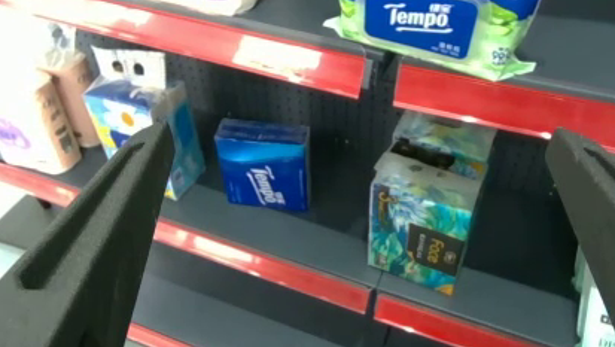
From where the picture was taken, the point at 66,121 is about 99.8 cm away.
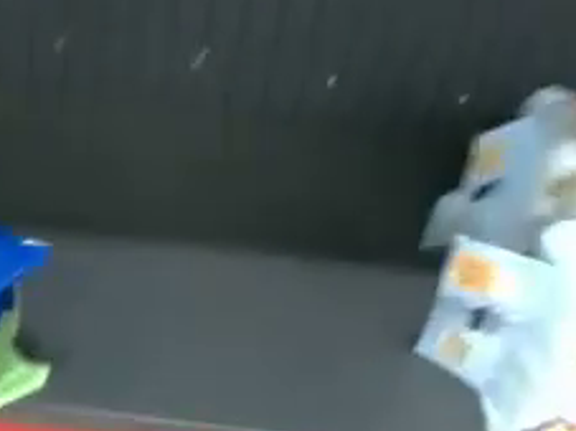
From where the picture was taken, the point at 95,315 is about 44.5 cm away.
